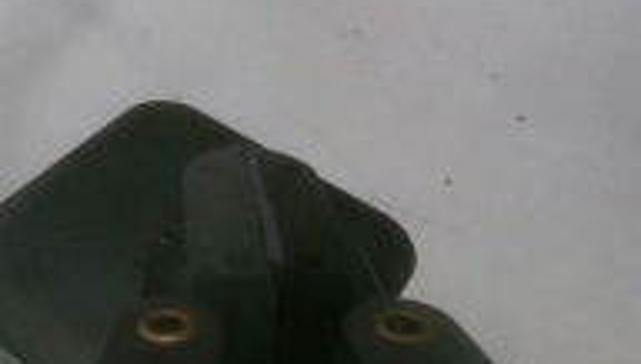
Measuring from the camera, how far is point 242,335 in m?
0.077

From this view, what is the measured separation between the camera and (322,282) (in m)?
0.080

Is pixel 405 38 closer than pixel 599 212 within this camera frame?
No

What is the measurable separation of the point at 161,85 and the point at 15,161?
57 millimetres

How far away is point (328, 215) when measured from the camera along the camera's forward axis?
0.092 meters

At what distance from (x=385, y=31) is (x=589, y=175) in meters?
0.087

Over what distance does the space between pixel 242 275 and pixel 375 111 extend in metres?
0.170

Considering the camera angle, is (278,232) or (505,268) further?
(505,268)

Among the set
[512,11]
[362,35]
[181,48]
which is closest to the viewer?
[181,48]

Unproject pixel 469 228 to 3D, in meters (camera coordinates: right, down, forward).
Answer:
(0.040, 0.013, 0.214)

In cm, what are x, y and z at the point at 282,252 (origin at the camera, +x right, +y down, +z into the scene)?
(-0.5, 0.8, 8.3)

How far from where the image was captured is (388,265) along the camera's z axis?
98mm

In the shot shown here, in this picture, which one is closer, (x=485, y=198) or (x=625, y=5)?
(x=485, y=198)

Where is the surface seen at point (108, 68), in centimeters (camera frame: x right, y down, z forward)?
(-6.9, -3.7, 22.9)

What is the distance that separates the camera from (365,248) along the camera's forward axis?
100 mm

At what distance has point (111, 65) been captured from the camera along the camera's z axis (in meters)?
0.231

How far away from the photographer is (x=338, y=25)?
0.276 m

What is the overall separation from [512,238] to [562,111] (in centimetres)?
7.0

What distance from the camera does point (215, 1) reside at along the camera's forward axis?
0.271 m

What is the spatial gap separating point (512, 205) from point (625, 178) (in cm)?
4.4

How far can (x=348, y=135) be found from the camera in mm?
232

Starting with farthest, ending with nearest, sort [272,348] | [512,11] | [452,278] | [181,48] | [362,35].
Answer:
[512,11], [362,35], [181,48], [452,278], [272,348]
